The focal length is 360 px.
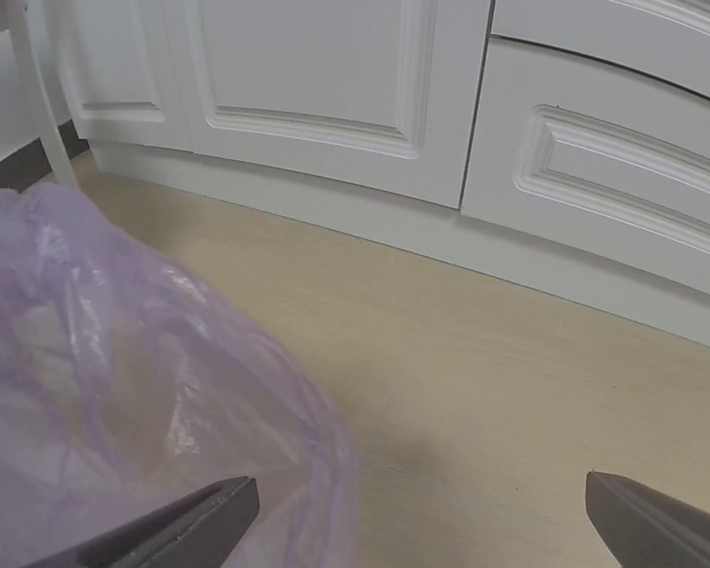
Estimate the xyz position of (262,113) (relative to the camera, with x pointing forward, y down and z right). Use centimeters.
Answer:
(41.9, -20.7, -11.7)

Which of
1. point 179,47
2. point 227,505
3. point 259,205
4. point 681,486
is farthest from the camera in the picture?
point 259,205

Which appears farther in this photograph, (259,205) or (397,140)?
(259,205)

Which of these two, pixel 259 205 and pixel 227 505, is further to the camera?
pixel 259 205

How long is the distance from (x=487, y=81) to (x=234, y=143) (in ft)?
1.099

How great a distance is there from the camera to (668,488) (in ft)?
0.695

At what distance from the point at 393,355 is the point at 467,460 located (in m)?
0.124

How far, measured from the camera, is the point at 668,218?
10.12 inches

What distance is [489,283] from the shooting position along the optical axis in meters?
0.412

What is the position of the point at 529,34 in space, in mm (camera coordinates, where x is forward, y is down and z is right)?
(230, -203, 131)

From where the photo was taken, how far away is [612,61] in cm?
20.8

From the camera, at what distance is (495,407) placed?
29.7 cm

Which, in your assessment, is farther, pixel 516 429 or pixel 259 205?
pixel 259 205

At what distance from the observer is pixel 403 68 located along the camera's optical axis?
305 millimetres

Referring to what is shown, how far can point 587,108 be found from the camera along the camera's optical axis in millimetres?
244

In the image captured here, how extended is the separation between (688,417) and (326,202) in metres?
0.499

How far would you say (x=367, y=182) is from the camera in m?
0.410

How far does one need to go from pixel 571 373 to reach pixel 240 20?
1.703ft

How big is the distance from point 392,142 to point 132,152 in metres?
0.531

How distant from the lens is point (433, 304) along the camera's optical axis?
393 millimetres

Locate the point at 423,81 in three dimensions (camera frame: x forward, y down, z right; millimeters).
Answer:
(305, -189, 58)

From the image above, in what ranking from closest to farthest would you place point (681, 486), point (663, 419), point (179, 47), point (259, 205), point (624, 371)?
point (681, 486)
point (663, 419)
point (624, 371)
point (179, 47)
point (259, 205)

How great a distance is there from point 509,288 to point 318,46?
0.341 meters
